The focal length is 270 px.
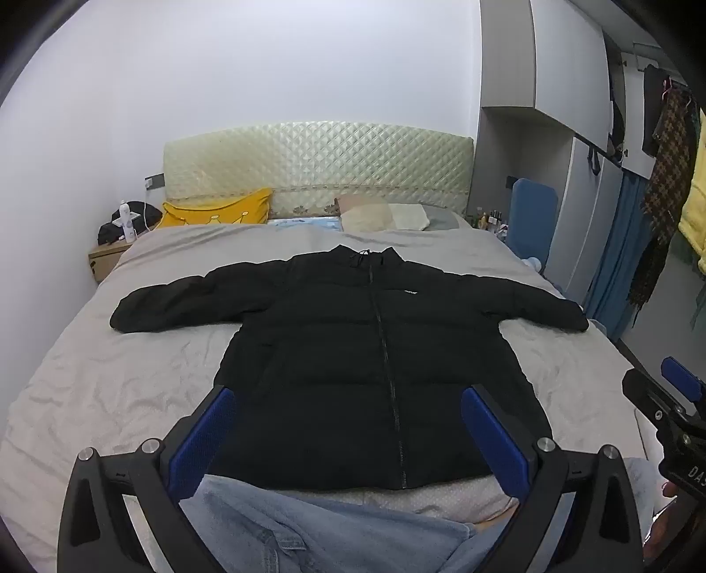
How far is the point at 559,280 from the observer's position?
147.2cm

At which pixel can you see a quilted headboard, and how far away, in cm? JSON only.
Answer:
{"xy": [317, 167], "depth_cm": 134.7}

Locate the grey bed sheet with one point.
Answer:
(110, 387)

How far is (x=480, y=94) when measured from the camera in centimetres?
116.4

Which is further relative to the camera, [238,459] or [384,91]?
[384,91]

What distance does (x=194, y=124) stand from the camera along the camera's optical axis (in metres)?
1.155

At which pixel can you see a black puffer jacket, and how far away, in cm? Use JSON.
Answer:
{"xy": [366, 348], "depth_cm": 53.0}

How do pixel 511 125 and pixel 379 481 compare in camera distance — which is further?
pixel 511 125

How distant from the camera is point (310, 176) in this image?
1.369 meters

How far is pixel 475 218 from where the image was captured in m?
1.598

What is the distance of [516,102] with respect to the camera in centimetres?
90.6

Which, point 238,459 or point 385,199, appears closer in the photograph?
point 238,459

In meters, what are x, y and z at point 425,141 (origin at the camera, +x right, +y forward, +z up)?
(0.422, 1.312, 0.949)

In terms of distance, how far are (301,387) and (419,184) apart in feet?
4.610

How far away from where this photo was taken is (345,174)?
1.384m

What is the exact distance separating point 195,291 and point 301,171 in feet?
3.284

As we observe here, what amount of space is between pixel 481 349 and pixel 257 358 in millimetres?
467

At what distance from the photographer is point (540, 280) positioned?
2.994 feet

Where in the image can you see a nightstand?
(108,257)

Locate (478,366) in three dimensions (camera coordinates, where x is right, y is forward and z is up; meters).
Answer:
(0.252, 0.491, -0.120)

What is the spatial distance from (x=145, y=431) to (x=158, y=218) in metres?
1.453
